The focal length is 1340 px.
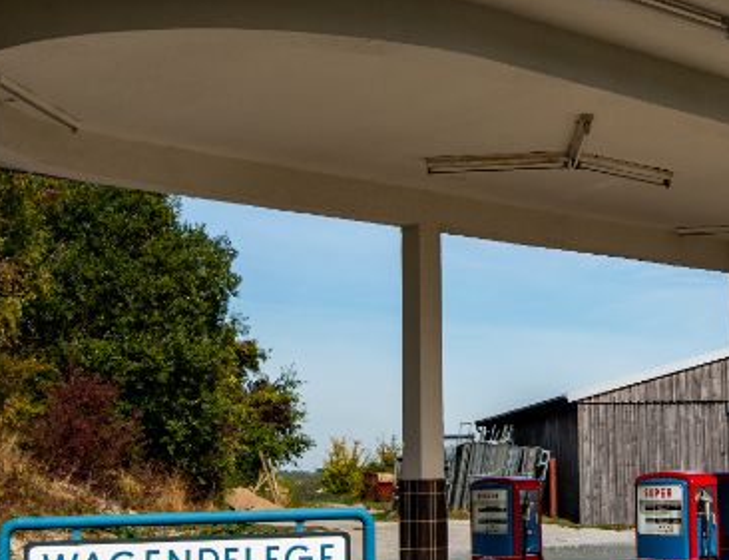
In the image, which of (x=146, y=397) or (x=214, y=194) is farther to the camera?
(x=146, y=397)

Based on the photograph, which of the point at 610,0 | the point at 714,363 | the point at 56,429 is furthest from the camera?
the point at 714,363

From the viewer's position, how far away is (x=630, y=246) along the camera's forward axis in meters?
15.7

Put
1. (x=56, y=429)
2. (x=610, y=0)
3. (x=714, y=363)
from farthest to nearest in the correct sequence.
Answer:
(x=714, y=363), (x=56, y=429), (x=610, y=0)

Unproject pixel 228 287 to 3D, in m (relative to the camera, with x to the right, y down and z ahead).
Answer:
(-3.44, 0.19, 34.24)

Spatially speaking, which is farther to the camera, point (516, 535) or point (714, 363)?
point (714, 363)

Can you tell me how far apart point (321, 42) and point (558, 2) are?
5.06 ft

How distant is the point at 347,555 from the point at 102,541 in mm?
979

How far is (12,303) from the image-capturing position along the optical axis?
1154 inches

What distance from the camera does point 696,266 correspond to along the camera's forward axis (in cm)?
1657

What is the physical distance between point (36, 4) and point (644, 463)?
1145 inches

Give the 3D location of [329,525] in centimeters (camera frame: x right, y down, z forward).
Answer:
(-75, 541, 2979)

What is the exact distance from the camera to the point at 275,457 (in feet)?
118

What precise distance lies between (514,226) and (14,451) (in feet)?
44.1

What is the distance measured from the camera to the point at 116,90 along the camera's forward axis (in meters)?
9.54

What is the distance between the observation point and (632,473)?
35.1 meters

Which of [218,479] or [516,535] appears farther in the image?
[218,479]

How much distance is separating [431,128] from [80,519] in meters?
5.81

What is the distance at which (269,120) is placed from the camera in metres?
10.5

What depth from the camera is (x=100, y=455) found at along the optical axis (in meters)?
27.5

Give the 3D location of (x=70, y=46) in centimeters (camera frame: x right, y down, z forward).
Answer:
(-180, -143, 833)

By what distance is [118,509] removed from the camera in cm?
2705

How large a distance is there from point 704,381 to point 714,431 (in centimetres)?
132
